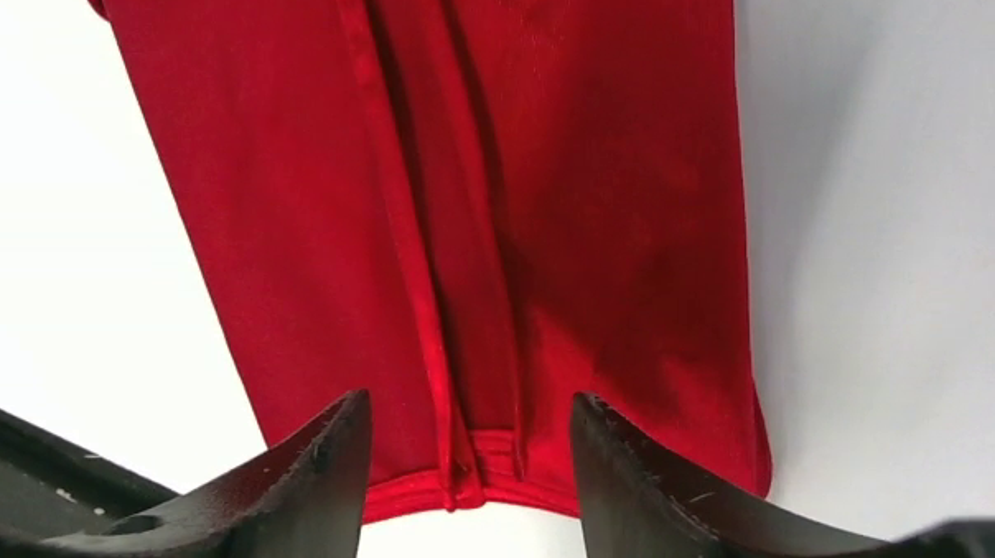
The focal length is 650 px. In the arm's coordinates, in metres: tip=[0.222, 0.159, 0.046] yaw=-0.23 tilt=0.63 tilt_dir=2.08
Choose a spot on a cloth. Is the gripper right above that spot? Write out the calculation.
Cloth: pixel (447, 147)
Spot straight below the gripper: (512, 356)
Gap right in the picture ≈ -0.017 m
Gap up in the picture ≈ 0.052 m
Picture right, in the arm's axes = (cos(yaw), sin(yaw)) = (cos(-0.23), sin(-0.23)) = (0.974, -0.228)
Picture up, in the arm's axes = (-sin(yaw), cos(yaw)) = (0.228, 0.974)
Move = gap right × picture right + gap up × picture up = -0.017 × (0.974, -0.228) + 0.052 × (0.228, 0.974) = (-0.005, 0.055) m
Goal = tip + move = (0.222, 0.159) + (-0.005, 0.055) = (0.217, 0.214) m
Distance to move = √((-0.005)² + 0.055²) = 0.055 m
Lined up (within 0.02 m)? 0.055 ≥ 0.02, so no
